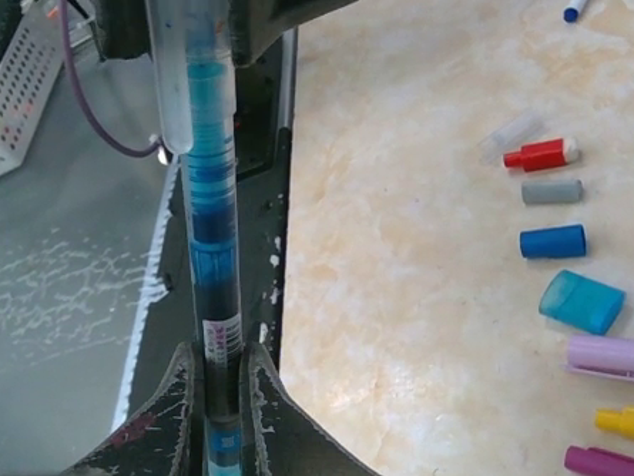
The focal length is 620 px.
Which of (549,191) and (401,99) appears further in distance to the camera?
(401,99)

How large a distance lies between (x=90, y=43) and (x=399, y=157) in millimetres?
627

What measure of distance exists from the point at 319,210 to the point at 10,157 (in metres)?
0.49

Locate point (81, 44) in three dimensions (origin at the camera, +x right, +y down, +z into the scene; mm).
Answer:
(-349, -287, 895)

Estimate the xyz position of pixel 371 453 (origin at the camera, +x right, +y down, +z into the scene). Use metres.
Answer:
(0.029, 0.116, 0.329)

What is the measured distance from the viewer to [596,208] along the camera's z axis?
1.179 ft

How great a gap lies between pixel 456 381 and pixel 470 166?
0.15m

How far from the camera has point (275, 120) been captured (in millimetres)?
546

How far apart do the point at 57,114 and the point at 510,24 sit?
1.930 ft

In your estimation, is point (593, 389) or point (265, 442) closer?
point (265, 442)

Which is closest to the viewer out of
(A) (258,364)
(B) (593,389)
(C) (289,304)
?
(A) (258,364)

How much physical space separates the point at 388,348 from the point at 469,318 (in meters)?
0.05

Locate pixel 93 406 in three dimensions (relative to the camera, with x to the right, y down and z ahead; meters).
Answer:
(-0.167, 0.126, 0.439)

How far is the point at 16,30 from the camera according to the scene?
0.82 m

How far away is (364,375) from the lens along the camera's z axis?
0.36 meters

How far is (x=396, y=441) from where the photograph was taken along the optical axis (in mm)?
327

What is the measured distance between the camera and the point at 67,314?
523mm

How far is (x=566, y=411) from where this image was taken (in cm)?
30.0

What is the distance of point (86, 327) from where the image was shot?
499mm

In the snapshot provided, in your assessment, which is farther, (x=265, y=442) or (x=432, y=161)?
(x=432, y=161)

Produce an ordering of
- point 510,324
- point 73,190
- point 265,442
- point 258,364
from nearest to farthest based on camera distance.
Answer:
point 265,442, point 258,364, point 510,324, point 73,190

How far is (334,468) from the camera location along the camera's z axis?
0.259 feet

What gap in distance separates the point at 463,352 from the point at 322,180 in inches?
7.51
